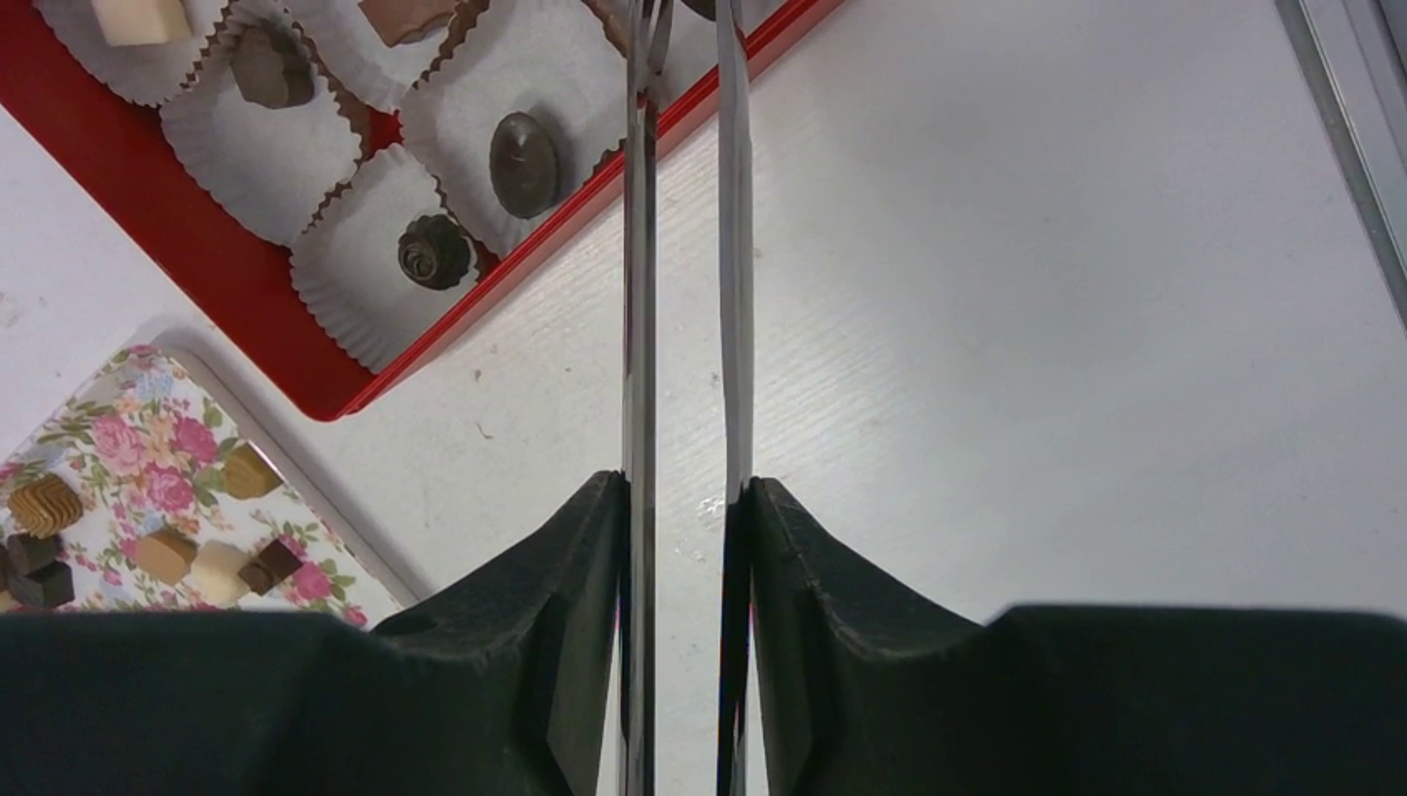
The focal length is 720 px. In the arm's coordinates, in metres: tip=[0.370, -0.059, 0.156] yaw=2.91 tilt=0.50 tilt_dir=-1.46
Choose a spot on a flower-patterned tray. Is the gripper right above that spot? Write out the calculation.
Flower-patterned tray: at (138, 438)
Spot straight below the gripper: (757, 299)
Error right in the picture ≈ -0.314 m
Error up in the picture ≈ -0.087 m
Picture right, in the arm's axes = (cos(yaw), sin(yaw)) = (cos(2.91), sin(2.91)) = (-0.973, 0.230)
Picture up, in the arm's axes = (-sin(yaw), cos(yaw)) = (-0.230, -0.973)
Move = error right * picture right + error up * picture up = -0.314 * (-0.973, 0.230) + (-0.087) * (-0.230, -0.973) = (0.326, 0.012) m
Target = tip + move = (0.370, -0.059) + (0.326, 0.012) = (0.696, -0.047) m
Distance to move = sqrt(0.326^2 + 0.012^2) = 0.326 m
Lined up (within 0.02 m)? 0.326 >= 0.02, so no
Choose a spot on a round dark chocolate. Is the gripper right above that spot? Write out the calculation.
Round dark chocolate: at (525, 178)
Spot straight below the gripper: (757, 299)
Error right in the picture ≈ -0.083 m
Error up in the picture ≈ 0.046 m
Picture right, in the arm's axes = (cos(yaw), sin(yaw)) = (cos(2.91), sin(2.91)) = (-0.973, 0.230)
Picture up, in the arm's axes = (-sin(yaw), cos(yaw)) = (-0.230, -0.973)
Move = error right * picture right + error up * picture up = -0.083 * (-0.973, 0.230) + 0.046 * (-0.230, -0.973) = (0.070, -0.064) m
Target = tip + move = (0.370, -0.059) + (0.070, -0.064) = (0.440, -0.123) m
Distance to move = sqrt(0.070^2 + (-0.064)^2) = 0.095 m
Lined up (within 0.02 m)? 0.095 >= 0.02, so no
